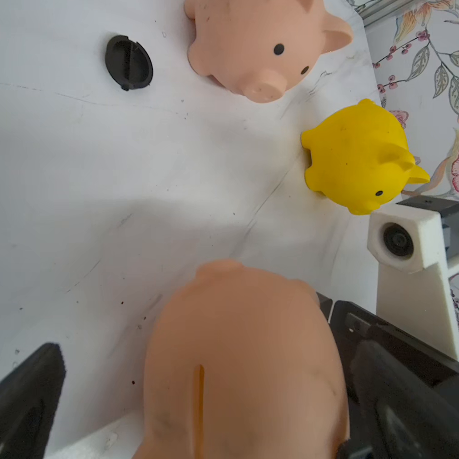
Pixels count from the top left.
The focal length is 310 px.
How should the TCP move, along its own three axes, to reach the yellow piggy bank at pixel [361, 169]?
15.5 cm right, 3.7 cm down and 22.6 cm forward
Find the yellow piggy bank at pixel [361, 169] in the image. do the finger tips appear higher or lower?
lower
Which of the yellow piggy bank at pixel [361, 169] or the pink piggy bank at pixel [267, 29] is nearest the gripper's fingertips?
pink piggy bank
